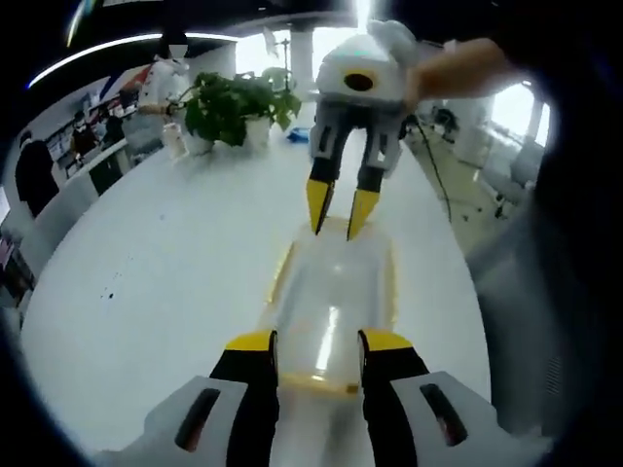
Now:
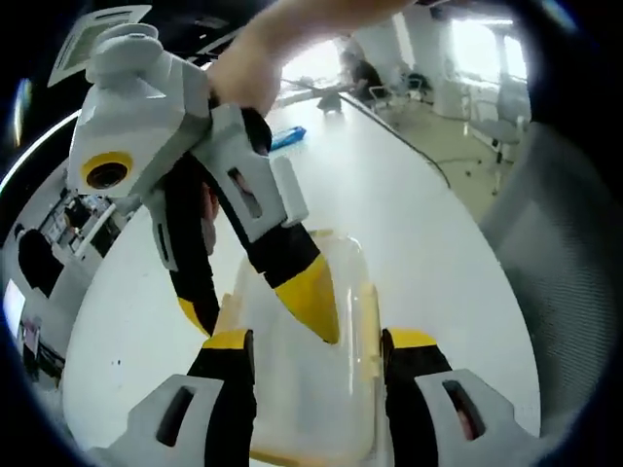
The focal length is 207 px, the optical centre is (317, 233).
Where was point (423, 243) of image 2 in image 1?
[421, 257]
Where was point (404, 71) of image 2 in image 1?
[436, 104]
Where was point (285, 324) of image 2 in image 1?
[307, 289]
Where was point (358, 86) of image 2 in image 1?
hidden
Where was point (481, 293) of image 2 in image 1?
[456, 304]
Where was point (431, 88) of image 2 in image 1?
[457, 128]
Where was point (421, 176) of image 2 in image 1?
[430, 207]
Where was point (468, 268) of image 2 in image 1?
[450, 284]
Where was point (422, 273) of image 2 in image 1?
[416, 278]
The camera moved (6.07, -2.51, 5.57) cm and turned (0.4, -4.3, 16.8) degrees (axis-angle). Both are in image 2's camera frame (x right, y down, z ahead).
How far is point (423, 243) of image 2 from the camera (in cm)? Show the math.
In image 1: (421, 257)
Lens distortion: too large to triangulate
Depth ≈ 22.8 cm
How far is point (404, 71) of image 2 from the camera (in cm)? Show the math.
In image 1: (436, 104)
Lens distortion: too large to triangulate
Depth ≈ 245.5 cm
